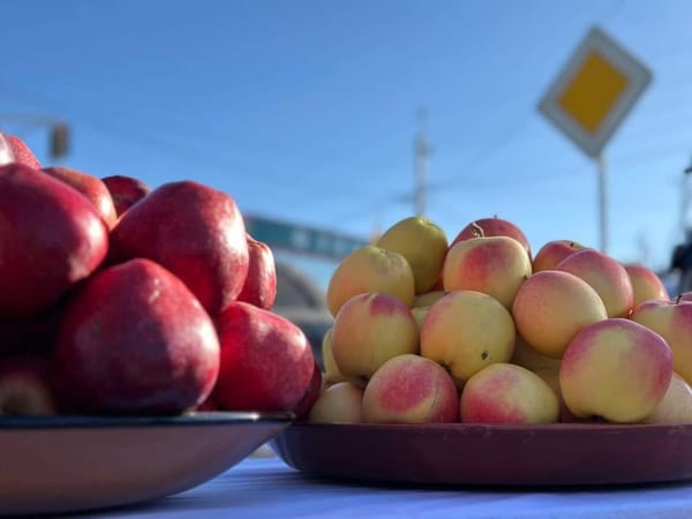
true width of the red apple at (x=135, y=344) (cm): 8.2
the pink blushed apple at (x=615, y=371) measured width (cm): 6.6
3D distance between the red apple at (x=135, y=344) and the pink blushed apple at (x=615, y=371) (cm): 27.7
